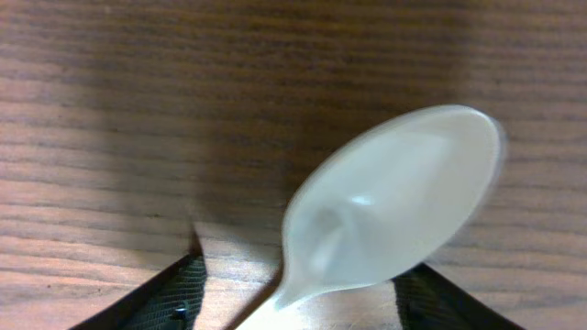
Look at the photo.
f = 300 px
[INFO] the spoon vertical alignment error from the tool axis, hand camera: Up 2.9 centimetres.
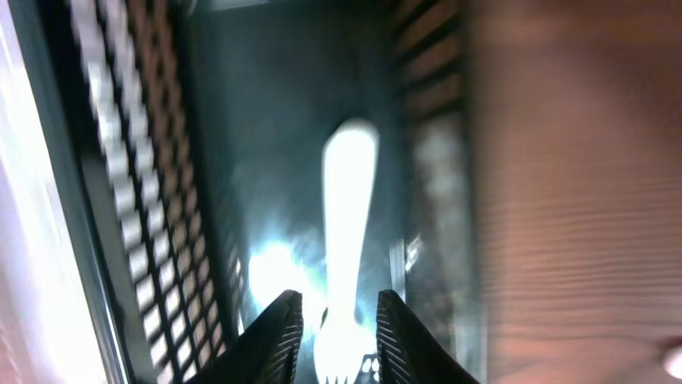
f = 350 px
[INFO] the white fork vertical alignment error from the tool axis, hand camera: Down 9.6 centimetres.
